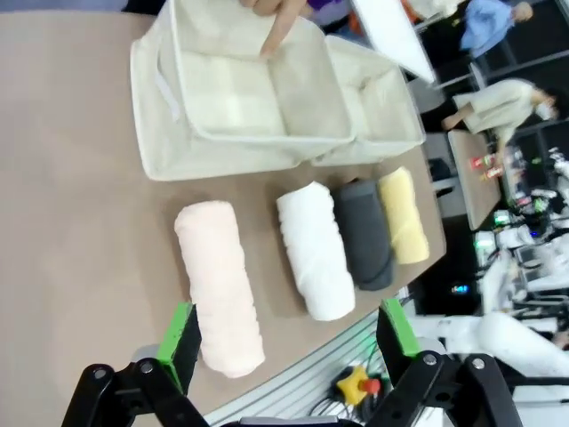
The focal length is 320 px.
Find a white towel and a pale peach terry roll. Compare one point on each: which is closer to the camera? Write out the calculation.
White towel: at (308, 227), depth ≈ 47.2 cm
Pale peach terry roll: at (206, 229), depth ≈ 35.6 cm
Comparison: 35.6 < 47.2
Closer to the camera: pale peach terry roll
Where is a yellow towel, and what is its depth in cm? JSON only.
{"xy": [410, 242], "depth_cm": 68.7}
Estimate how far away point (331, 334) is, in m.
0.552
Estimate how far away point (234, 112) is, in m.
0.488
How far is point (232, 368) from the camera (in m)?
0.347
